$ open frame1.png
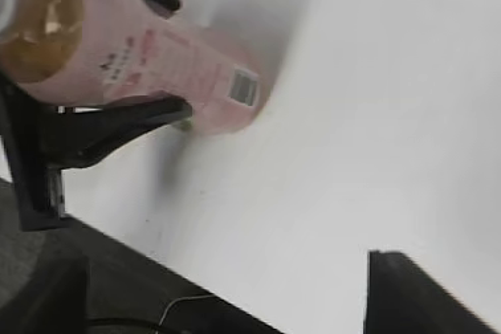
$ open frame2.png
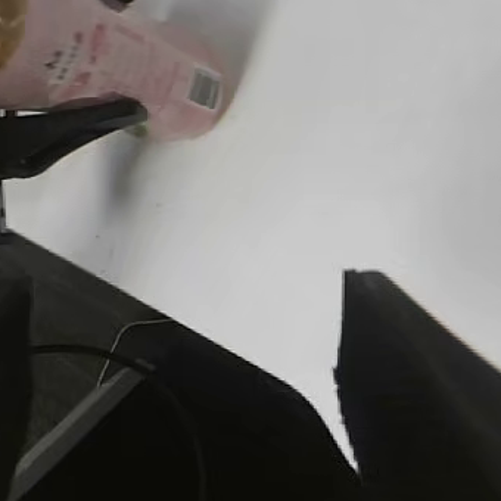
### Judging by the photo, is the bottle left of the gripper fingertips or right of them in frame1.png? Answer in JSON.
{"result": "left"}

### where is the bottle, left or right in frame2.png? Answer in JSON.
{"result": "left"}

